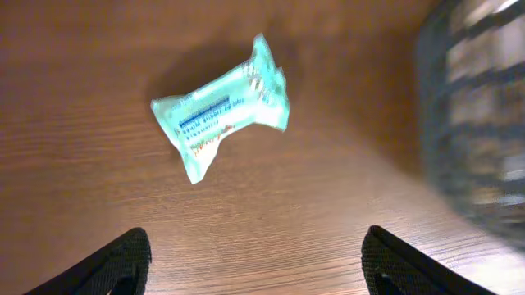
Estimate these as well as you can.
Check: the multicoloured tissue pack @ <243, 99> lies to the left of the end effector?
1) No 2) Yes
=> 2) Yes
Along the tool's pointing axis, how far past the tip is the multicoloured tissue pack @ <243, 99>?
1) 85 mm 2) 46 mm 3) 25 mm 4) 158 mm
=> 4) 158 mm
